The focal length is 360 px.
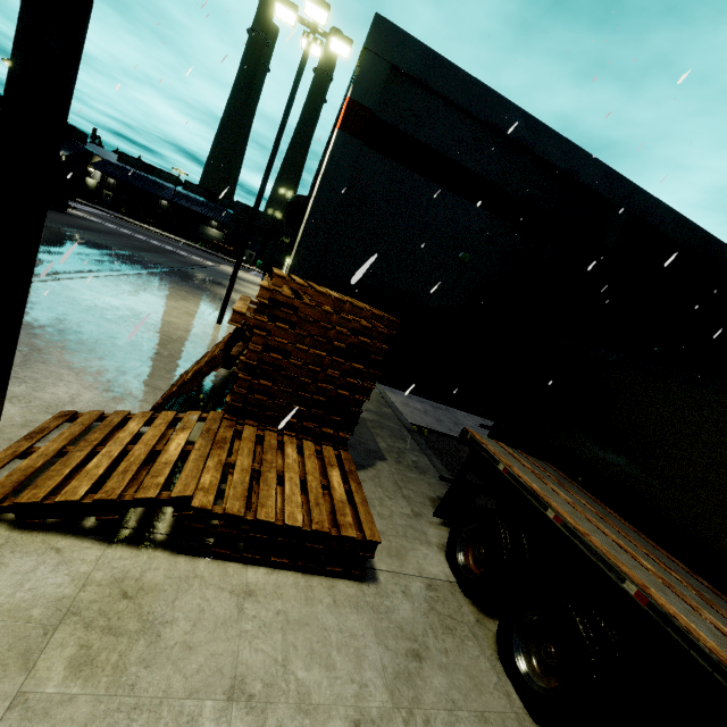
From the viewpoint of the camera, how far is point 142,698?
233 centimetres

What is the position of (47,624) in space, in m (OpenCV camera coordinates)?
(-2.17, 1.79, 2.49)

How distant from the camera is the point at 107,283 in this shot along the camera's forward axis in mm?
12266

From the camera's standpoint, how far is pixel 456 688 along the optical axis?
10.6 feet

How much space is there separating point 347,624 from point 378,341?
345cm

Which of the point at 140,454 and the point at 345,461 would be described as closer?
the point at 140,454

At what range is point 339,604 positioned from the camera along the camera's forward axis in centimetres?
359

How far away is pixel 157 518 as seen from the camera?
3.71 meters

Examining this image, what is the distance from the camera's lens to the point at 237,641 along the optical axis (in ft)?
9.48

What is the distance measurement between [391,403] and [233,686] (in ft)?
30.1

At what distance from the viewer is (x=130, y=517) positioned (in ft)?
11.8

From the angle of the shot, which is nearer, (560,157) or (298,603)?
(298,603)

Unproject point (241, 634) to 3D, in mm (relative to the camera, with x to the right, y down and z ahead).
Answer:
(-991, 2198, 2949)

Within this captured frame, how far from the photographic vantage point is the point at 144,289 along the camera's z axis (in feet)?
44.8

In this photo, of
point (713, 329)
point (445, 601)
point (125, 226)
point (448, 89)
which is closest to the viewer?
point (445, 601)

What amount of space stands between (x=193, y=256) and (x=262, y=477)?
4251 cm

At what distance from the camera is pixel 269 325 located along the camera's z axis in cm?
504

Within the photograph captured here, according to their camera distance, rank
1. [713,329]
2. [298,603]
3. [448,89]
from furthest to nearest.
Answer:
1. [713,329]
2. [448,89]
3. [298,603]

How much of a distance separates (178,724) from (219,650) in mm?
506

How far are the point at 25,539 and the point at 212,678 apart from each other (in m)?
1.93

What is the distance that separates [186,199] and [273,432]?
257 feet

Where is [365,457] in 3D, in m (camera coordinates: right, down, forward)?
(0.03, 1.81, 7.04)
